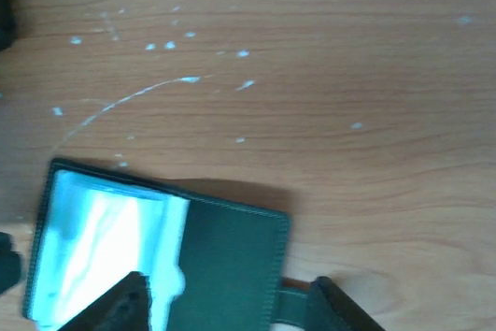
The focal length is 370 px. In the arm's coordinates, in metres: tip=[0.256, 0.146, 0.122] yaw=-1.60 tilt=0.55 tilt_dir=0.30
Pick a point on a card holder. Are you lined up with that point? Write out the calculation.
Card holder: pixel (232, 244)
Where the gripper would land: (271, 232)
Error right in the image ≈ -0.022 m
Error up in the image ≈ -0.008 m
Image right, in the arm's axes = (cos(yaw), sin(yaw)) = (cos(-1.60), sin(-1.60)) = (-0.029, -1.000)
Image up, in the arm's axes = (-sin(yaw), cos(yaw)) = (1.000, -0.029)
Move = error right * image right + error up * image up = -0.022 * (-0.029, -1.000) + (-0.008) * (1.000, -0.029) = (-0.007, 0.022) m
Target = tip + move = (0.256, 0.146) + (-0.007, 0.022) = (0.249, 0.168) m
Distance to move = sqrt((-0.007)^2 + 0.022^2) = 0.023 m
Lined up (within 0.02 m)? 0.023 >= 0.02, so no
